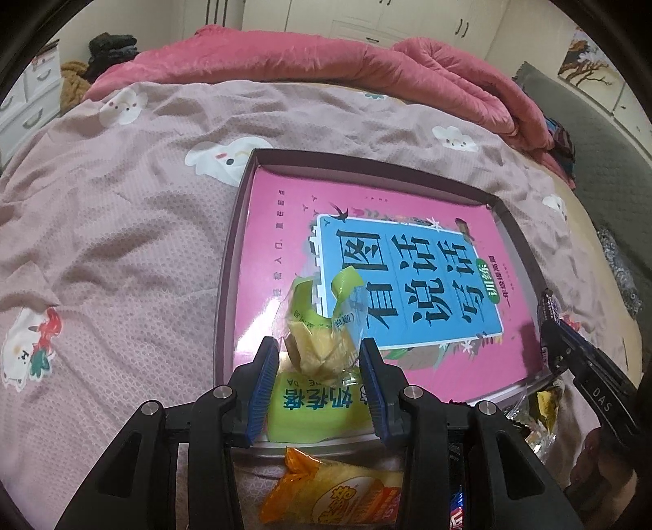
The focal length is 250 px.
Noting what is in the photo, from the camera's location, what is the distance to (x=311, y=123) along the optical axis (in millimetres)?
263

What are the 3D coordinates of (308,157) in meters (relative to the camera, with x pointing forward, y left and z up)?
(0.212, 0.011, 0.112)

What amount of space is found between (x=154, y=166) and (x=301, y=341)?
0.748ft

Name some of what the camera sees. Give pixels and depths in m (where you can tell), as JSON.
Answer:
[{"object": "orange packet", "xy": [338, 493], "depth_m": 0.078}, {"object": "clear-wrapped yellow pastry", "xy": [321, 347]}, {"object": "green packet", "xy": [313, 407], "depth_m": 0.111}]

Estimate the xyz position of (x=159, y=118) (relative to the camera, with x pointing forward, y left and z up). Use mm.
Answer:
(242, 224, 224)

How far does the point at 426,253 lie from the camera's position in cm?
20.8

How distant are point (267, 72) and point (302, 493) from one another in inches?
24.36

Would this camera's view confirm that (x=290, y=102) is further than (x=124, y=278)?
Yes

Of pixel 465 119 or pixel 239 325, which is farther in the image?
pixel 465 119

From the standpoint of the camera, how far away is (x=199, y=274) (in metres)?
0.15

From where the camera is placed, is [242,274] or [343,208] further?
[343,208]

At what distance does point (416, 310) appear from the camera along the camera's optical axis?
177 mm

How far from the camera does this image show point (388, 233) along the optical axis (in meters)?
0.21

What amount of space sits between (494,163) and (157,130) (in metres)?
0.55

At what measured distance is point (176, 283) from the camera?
0.15 meters

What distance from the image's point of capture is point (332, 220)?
0.21m

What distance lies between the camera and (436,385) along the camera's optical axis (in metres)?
0.15

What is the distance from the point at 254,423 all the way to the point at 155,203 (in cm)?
18.0
